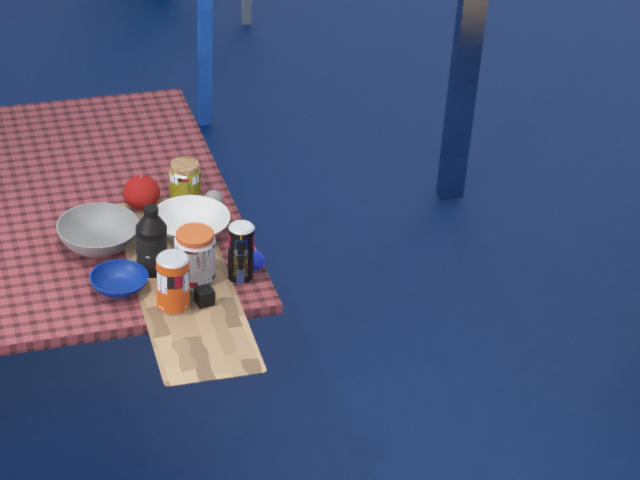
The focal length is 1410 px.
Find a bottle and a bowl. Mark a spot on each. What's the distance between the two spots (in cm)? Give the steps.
Bottle: pixel (150, 238), depth ~ 289.3 cm
Bowl: pixel (118, 278), depth ~ 293.6 cm
Difference across the image ~ 11.0 cm
Depth difference = 293.6 - 289.3 = 4.3 cm
Total distance = sqrt(difference across the image**2 + depth difference**2) = sqrt(11.0**2 + 4.3**2) = 11.8 cm
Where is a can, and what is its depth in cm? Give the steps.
Pixel: (172, 281)
Edge pixels: (172, 249), (172, 314)
Apparent size = 314 - 249 = 65 px
Real size ~ 13.3 cm
Distance from the camera = focal length * real size / apparent size = 1410 * 13.3 / 65 = 288.5 cm
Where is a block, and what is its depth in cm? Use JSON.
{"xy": [204, 296], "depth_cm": 285.6}
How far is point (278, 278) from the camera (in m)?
4.039
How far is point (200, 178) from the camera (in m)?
3.163
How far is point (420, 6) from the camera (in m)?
5.612
